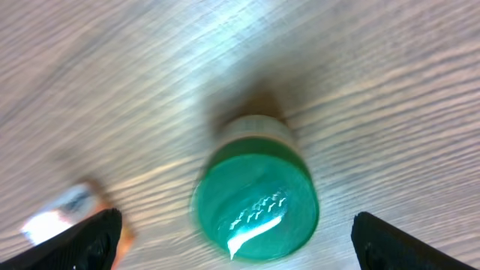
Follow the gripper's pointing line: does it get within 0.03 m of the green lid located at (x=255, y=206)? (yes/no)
Yes.
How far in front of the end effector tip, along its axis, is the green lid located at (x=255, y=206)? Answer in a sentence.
Along the tool axis, the green lid located at (x=255, y=206) sits beyond the tool tip by 0.021 m.
